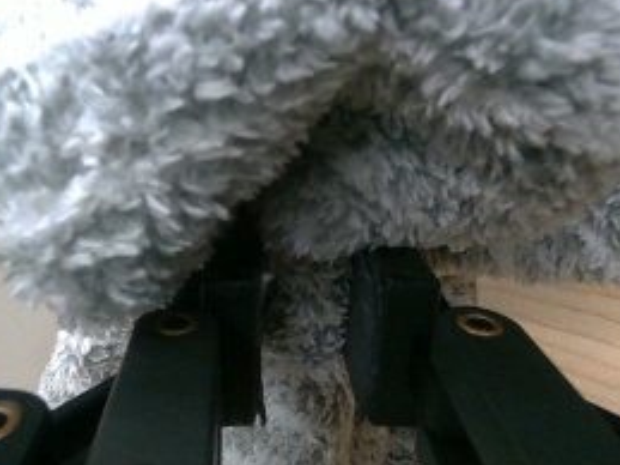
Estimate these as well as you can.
Please report the distance between the lens and the surface at (489, 360). No need to be exact. 7 centimeters.
Tell me the distance from the camera to the surface at (113, 51). No need to be exact. 6 centimeters.
Tell me how far it is between the surface at (518, 49) and the surface at (465, 173). No need to be exact. 2 centimeters.
Range to the surface at (518, 49)? No need to be exact. 7 centimeters.
Please report the distance between the lens and the surface at (396, 255). No need to be exact. 8 centimeters.
What's the z-distance of the surface at (384, 334) from the camera? No need to be exact. 8 centimeters.
What is the distance between the camera and the surface at (44, 27)? No need to be exact. 7 centimeters.
